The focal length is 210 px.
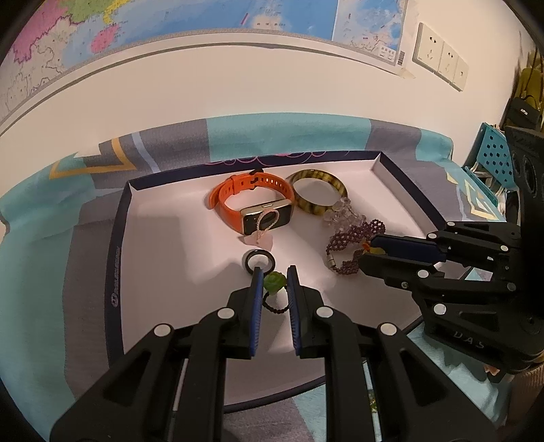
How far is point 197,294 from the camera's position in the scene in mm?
132

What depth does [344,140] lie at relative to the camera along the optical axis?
0.296 meters

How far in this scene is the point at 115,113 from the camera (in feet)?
0.563

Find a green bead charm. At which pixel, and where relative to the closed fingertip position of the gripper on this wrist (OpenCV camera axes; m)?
(272,282), offset (0.000, 0.004, -0.005)

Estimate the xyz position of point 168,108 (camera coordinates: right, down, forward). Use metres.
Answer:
(-0.125, -0.132, 0.201)

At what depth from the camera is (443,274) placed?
92 millimetres

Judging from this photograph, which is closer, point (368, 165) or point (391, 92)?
point (368, 165)

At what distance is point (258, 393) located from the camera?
9.4cm

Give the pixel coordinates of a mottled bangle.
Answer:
[319, 195]

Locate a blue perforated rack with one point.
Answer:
[492,159]

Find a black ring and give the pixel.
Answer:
[259,260]

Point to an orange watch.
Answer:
[253,201]

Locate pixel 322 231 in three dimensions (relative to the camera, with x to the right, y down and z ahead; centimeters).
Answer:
(4.3, 1.0, 18.1)

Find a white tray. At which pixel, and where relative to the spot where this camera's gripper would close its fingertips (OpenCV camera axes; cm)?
(169, 238), offset (-8.7, -1.9, 2.9)

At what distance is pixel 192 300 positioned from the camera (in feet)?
0.423

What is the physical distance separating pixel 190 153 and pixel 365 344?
25.2cm

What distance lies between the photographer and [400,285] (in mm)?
108

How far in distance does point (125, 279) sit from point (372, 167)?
0.301 metres

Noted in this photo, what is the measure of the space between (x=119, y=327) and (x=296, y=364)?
0.113 m

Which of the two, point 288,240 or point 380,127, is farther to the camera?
point 380,127

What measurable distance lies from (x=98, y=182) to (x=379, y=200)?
1.172ft

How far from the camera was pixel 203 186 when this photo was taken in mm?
191
